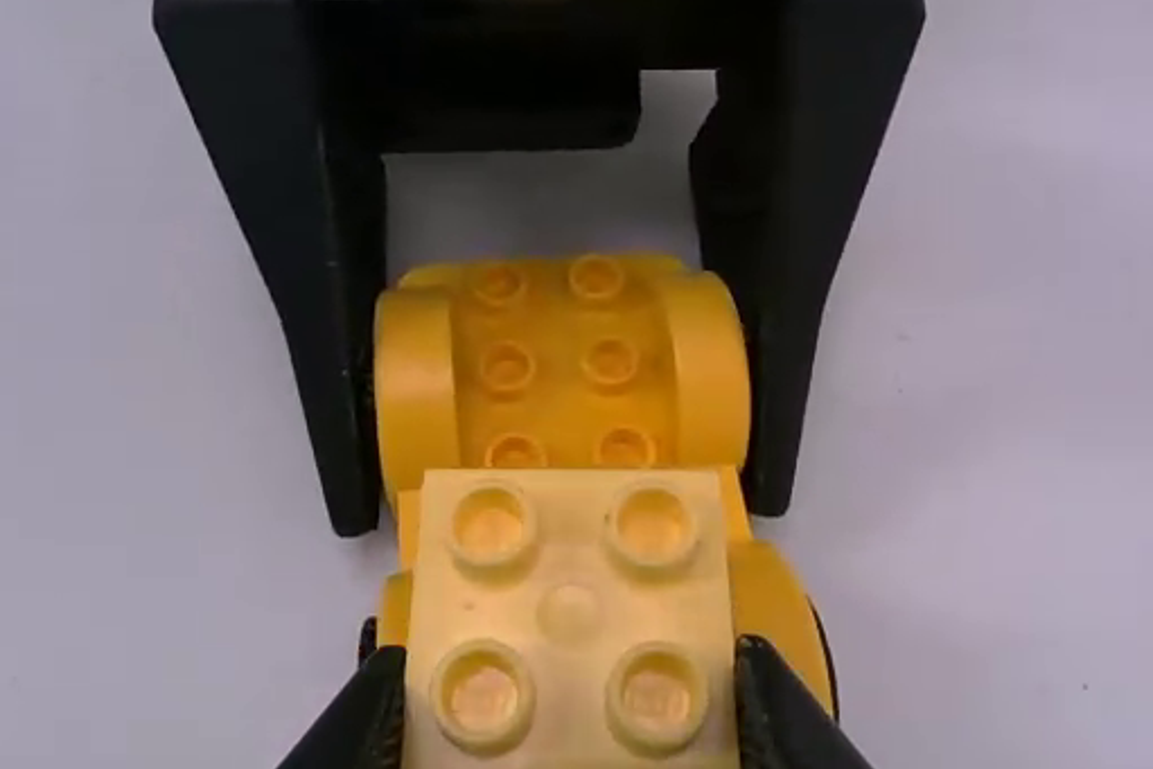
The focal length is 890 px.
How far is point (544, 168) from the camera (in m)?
0.187
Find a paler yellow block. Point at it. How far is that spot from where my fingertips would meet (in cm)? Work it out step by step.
Where the fingertips would meet: pixel (568, 693), depth: about 9.5 cm
Paler yellow block: pixel (571, 765), depth: about 8.0 cm
Forward = object depth - fingertip depth = 8.0 - 9.5 = -1.5 cm
Right of the fingertips: about 0.0 cm
Down from the fingertips: about 0.1 cm
Straight-line distance = sqrt(forward^2 + right^2 + down^2) = sqrt((-1.5)^2 + 0.0^2 + 0.1^2) = 1.5 cm
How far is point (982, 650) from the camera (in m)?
0.143
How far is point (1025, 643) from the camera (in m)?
0.144
